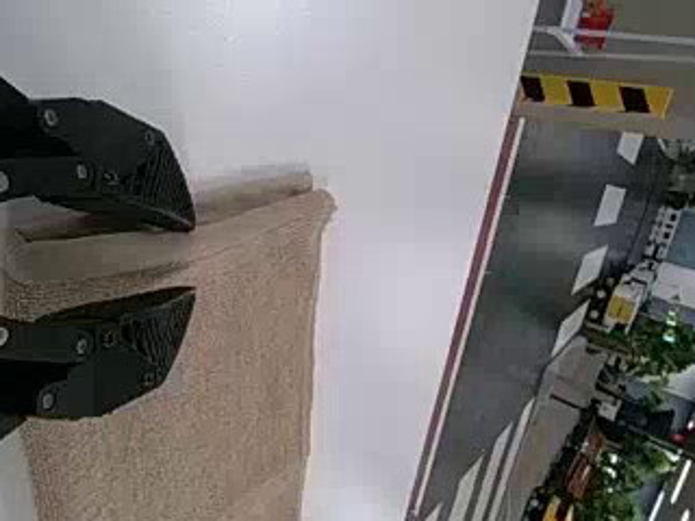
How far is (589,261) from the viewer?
6.49m

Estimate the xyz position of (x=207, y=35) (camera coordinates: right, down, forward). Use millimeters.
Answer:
(-64, -102, 213)

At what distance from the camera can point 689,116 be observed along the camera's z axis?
161.9 cm

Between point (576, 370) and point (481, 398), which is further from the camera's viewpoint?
point (576, 370)

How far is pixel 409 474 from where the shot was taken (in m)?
0.58

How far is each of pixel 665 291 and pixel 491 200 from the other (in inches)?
521.87

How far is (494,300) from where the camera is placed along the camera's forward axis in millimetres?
3571

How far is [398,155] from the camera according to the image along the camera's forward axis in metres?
0.35

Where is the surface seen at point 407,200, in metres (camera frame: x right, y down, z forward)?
(0.049, -0.049, 0.384)

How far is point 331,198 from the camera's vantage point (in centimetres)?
30.8

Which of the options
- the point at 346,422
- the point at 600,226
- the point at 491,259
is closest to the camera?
the point at 346,422

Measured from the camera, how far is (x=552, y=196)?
4.04 metres

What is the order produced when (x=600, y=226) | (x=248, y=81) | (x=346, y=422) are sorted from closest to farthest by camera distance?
(x=248, y=81) < (x=346, y=422) < (x=600, y=226)

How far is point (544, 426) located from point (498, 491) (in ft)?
6.88

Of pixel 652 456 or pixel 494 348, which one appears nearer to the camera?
pixel 494 348

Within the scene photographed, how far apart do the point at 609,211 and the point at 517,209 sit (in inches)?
159.70

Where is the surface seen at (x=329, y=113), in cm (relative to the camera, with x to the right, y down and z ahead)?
(-1.1, -8.9, 28.4)

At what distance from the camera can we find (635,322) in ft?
27.84

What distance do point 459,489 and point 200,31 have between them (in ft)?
16.01

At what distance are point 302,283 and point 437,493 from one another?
4.12 meters

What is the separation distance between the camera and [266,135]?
253 mm

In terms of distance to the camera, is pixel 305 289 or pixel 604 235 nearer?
pixel 305 289

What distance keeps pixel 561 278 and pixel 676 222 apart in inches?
401.39
